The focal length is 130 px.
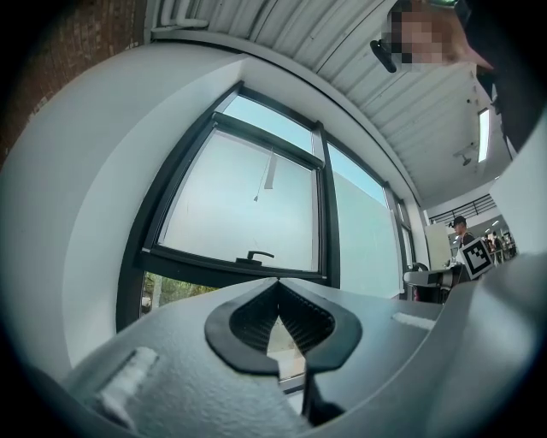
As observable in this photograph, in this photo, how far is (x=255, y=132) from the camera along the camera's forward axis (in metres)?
0.706

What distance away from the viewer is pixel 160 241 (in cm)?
39.2

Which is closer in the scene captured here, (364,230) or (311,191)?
(311,191)

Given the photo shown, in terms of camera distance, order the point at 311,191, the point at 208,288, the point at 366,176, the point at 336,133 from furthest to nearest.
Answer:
1. the point at 366,176
2. the point at 336,133
3. the point at 311,191
4. the point at 208,288

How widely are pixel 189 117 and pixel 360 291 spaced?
1525mm

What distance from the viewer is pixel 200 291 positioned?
42.0cm

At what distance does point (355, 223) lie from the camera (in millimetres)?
1021

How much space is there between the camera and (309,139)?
1.182m

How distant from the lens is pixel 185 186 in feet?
1.727

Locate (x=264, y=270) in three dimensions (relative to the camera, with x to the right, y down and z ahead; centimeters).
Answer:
(-4.4, 23.5, 51.6)

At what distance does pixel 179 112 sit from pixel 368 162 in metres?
2.166

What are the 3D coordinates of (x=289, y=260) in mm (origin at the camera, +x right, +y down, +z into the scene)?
(75, 238, 647)

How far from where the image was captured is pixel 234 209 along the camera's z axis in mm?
601

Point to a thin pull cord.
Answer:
(255, 198)

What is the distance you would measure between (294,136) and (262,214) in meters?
0.859

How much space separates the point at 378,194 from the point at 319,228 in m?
1.612

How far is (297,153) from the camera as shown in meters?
0.818

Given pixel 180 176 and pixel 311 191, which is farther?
pixel 311 191
